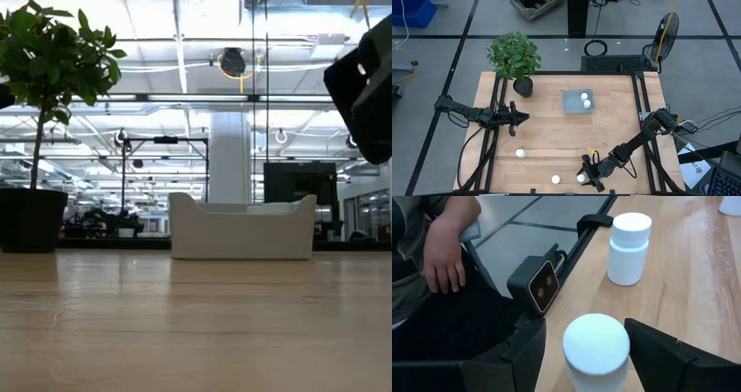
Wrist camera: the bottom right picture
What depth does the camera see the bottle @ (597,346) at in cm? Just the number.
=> 9
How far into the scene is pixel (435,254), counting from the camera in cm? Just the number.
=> 45
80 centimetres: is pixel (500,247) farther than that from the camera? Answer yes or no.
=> yes
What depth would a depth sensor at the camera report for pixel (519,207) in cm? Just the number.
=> 252
